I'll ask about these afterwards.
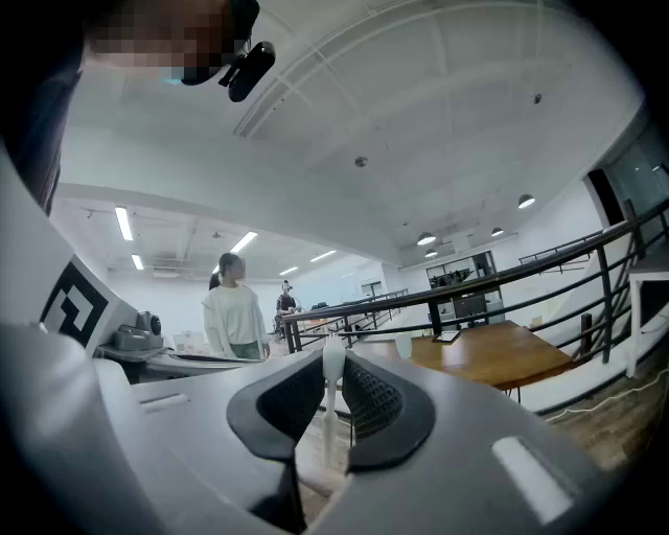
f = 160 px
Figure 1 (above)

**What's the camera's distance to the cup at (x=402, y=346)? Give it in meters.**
0.69

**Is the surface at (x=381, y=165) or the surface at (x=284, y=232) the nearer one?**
surface at (x=284, y=232)

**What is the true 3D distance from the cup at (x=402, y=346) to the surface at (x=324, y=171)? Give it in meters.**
3.07

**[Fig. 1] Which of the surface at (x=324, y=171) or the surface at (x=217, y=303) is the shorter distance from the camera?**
surface at (x=217, y=303)

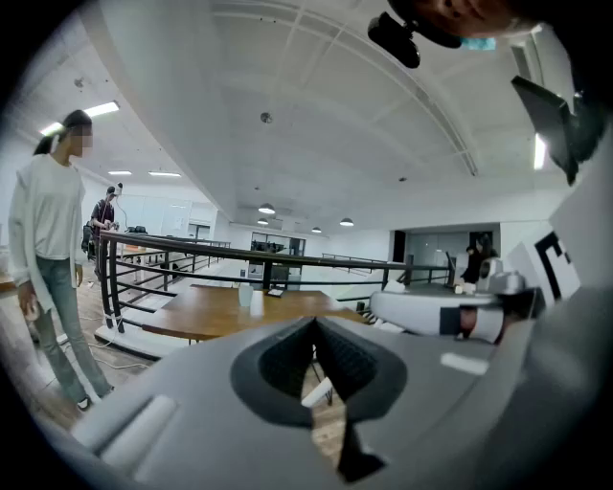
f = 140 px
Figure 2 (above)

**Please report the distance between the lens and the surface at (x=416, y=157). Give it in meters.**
2.71

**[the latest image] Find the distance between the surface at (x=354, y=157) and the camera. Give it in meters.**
3.23

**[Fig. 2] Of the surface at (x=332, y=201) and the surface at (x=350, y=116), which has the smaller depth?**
surface at (x=350, y=116)

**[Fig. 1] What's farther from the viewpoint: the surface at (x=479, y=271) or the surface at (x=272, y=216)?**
surface at (x=479, y=271)

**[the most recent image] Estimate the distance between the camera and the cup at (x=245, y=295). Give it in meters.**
0.72

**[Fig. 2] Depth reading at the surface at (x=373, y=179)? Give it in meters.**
4.08

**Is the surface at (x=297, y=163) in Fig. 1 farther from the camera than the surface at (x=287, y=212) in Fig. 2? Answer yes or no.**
No

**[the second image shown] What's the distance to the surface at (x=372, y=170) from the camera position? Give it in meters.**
3.68

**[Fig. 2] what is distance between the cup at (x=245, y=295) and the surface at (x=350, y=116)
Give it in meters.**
3.09

